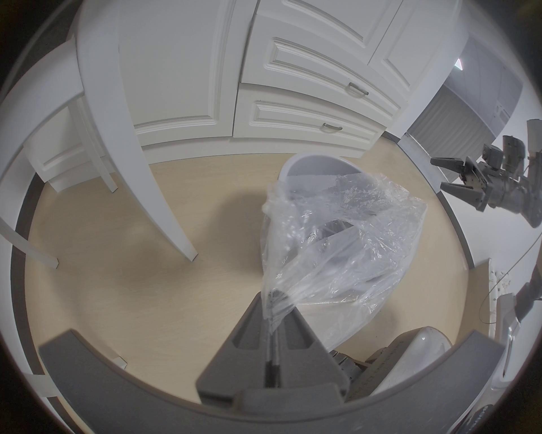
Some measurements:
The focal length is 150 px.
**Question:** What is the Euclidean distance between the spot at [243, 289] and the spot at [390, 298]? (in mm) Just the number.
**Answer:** 511

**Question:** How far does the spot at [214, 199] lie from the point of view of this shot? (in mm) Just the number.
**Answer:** 411

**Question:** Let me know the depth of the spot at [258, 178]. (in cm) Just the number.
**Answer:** 49.4

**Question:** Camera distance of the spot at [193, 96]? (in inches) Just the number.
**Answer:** 11.3

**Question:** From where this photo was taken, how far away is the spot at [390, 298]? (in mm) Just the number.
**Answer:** 386

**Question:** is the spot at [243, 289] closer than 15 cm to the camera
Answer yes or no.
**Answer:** no

